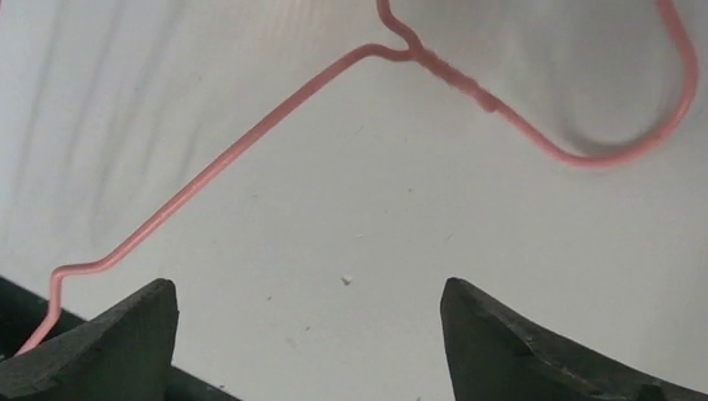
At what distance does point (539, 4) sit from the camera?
215mm

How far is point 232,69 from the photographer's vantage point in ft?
0.84

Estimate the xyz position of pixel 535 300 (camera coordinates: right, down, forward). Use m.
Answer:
(0.067, 0.037, 0.210)

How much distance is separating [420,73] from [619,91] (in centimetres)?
7.2

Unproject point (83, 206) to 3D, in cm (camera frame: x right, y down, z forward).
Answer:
(-14.2, 0.3, 28.2)

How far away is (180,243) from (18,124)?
0.417 ft

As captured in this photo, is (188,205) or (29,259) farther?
(29,259)

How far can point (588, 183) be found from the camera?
207mm

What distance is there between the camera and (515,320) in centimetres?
11.1

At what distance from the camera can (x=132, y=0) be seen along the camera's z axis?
10.91 inches

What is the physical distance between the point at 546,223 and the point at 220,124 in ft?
0.48

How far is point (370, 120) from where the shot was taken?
23.4 centimetres

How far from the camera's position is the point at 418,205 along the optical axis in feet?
0.74

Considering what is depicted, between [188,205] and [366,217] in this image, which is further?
[188,205]

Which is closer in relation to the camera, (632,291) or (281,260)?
(632,291)

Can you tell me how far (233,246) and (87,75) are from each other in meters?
0.12

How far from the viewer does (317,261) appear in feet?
0.78

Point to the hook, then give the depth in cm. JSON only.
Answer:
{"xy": [650, 145], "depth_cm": 20.1}
